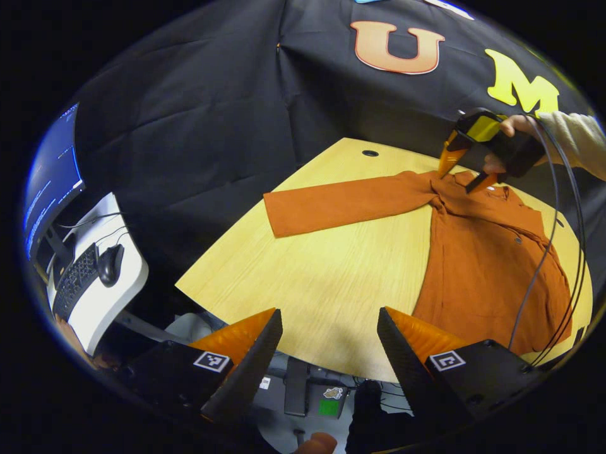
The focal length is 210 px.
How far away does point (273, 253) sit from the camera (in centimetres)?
29.3

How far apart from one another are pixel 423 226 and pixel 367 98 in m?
0.535

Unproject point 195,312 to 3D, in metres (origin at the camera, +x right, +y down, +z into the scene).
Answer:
(-0.609, 0.516, 0.901)

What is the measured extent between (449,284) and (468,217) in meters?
0.209

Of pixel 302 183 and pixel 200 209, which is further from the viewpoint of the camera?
pixel 200 209

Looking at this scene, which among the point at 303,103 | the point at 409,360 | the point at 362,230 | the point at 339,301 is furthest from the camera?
the point at 303,103

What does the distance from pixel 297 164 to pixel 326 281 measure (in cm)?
69.3

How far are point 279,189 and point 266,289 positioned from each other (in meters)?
0.264

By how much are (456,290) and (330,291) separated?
0.182m

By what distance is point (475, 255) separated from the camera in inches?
9.76

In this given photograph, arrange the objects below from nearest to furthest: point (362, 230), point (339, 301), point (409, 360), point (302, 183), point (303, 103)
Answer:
point (409, 360) → point (339, 301) → point (362, 230) → point (302, 183) → point (303, 103)

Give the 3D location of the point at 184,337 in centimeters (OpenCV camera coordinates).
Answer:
(-64.5, 62.9, 75.7)

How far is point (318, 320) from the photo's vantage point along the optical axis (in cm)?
21.2

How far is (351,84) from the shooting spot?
1.656 ft

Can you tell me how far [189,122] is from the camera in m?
0.507

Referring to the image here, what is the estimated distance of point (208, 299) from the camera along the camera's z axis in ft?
0.767

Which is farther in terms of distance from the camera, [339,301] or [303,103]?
[303,103]

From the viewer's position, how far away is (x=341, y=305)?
0.225 m

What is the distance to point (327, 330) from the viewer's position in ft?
0.660

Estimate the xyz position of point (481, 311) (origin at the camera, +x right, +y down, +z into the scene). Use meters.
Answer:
(0.243, 0.137, 0.173)

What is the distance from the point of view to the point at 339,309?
0.221 m

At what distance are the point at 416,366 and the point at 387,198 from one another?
1.220ft

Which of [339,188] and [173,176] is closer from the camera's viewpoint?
[339,188]
